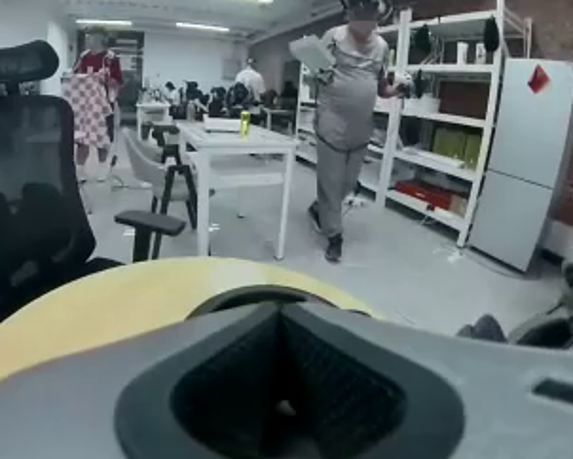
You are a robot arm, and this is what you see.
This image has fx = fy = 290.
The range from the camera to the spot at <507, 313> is 1.55 m.
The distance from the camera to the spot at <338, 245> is 2.06 m.
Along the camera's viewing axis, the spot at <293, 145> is 1.56 m out.
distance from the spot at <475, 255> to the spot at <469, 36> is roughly 2.08 m
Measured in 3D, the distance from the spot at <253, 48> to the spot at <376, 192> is 4.21 m.
